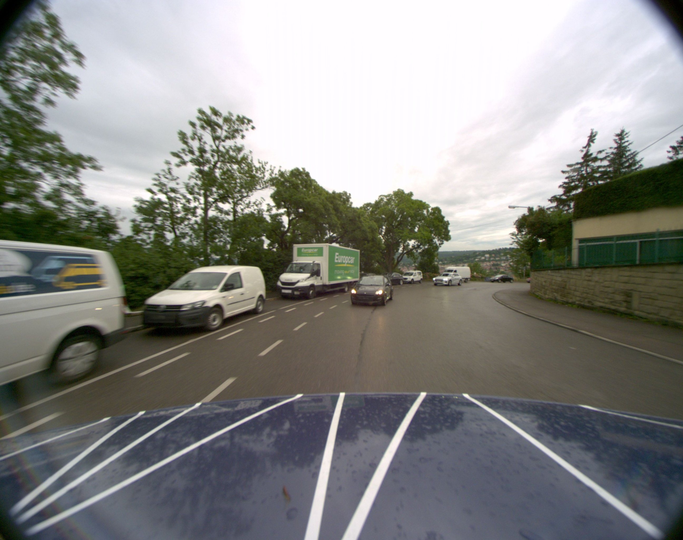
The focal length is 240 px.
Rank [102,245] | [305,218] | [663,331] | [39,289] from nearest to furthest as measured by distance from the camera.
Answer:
[39,289]
[663,331]
[102,245]
[305,218]

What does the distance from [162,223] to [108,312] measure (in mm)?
10984

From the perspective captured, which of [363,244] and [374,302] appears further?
[363,244]

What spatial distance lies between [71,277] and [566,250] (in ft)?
64.1

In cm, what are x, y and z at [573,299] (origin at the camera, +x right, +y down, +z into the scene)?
(1045, 121, 1085)

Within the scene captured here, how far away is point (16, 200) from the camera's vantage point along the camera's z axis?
6347mm

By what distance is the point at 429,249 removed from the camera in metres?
37.2

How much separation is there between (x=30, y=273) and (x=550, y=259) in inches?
750

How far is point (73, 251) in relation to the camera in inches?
275

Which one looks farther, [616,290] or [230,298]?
[616,290]

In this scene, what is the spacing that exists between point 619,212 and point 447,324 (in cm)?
1033

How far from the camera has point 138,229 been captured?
387 inches

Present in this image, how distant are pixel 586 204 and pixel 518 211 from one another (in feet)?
41.2

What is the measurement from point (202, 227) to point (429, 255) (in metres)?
35.9

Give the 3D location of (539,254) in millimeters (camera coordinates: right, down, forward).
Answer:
(13639, -1250, 16640)

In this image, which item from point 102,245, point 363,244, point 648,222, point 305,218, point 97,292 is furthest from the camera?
point 363,244

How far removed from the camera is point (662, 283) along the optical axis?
6917 mm

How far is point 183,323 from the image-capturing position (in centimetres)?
570

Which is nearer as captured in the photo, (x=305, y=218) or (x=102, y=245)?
(x=102, y=245)

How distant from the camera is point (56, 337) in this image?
10.4 ft

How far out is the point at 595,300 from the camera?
9409mm

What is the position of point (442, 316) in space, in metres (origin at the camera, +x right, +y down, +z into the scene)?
(4.36, 1.92, 10.54)

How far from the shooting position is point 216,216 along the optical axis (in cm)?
1453
